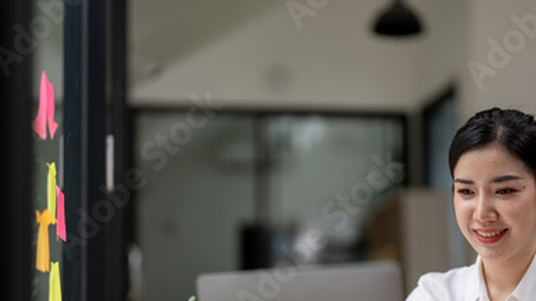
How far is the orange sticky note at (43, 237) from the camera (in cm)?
146.6
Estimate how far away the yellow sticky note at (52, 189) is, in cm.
159.1
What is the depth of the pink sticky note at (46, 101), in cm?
154.6
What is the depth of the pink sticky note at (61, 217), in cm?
172.1
